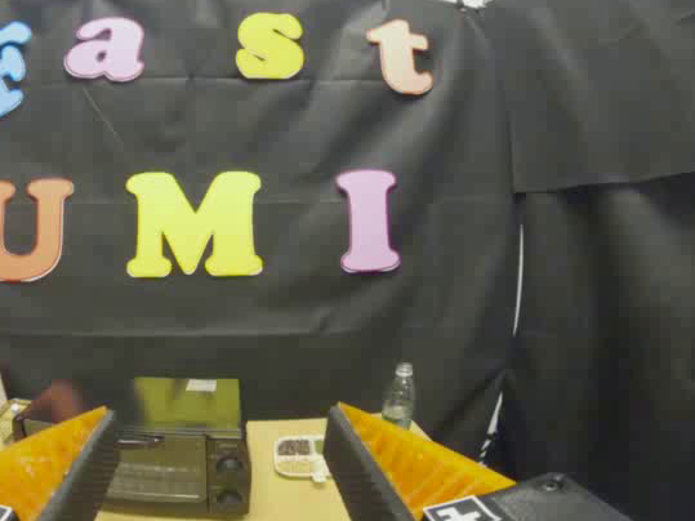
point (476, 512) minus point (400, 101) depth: -111.8 centimeters
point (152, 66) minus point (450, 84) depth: -27.3 centimeters
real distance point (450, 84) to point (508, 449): 130.6 centimeters
